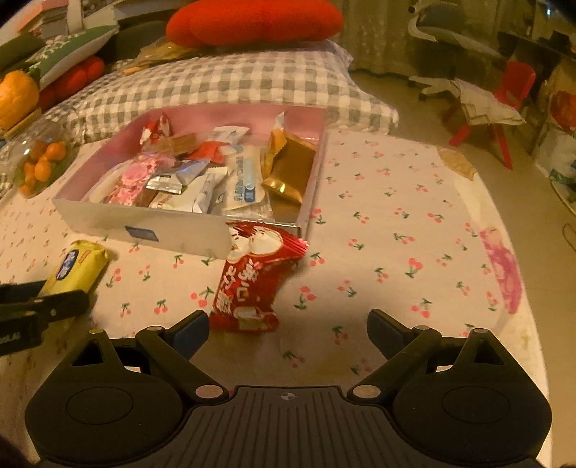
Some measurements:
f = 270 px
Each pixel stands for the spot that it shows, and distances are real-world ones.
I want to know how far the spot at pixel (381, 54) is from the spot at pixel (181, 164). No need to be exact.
roughly 193 cm
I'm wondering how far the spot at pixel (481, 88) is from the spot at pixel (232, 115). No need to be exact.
roughly 126 cm
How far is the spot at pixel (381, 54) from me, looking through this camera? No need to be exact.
roughly 146 cm
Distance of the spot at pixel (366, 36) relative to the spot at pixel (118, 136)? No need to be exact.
roughly 188 cm
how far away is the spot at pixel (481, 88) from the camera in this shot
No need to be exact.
roughly 85 cm
